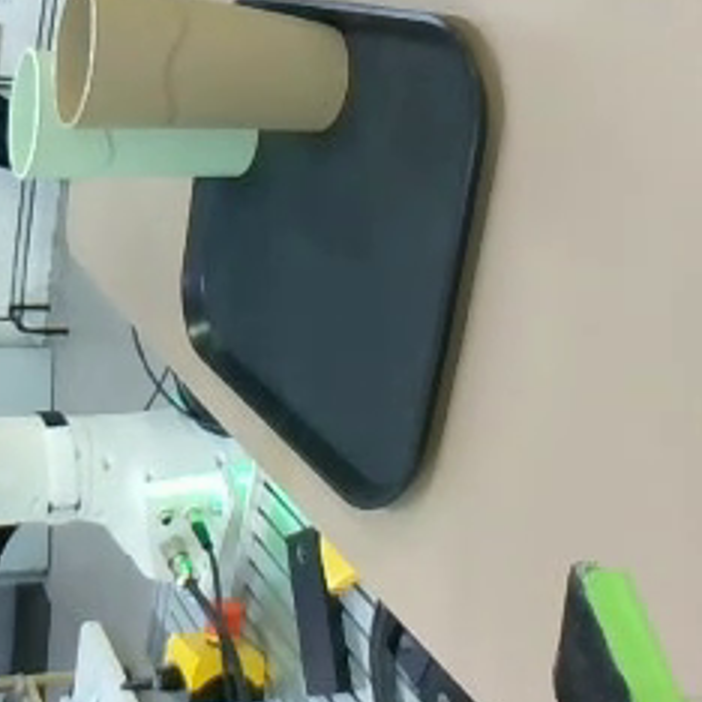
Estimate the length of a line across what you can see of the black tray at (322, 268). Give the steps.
Actual size ≈ 26.4 cm
Opposite edges: (291, 445), (368, 8)
Size in the image = √((368 - 291)² + (445 - 8)²) = 444 px
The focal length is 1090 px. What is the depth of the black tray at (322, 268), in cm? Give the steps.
Depth = focal length · actual size / size in the image = 1090 · 26.4 / 444 = 64.8 cm
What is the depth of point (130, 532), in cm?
108.7
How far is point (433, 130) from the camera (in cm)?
53.7
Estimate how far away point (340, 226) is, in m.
0.627
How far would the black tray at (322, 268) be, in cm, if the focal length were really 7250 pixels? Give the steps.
Depth = focal length · actual size / size in the image = 7250 · 26.4 / 444 = 431.1 cm
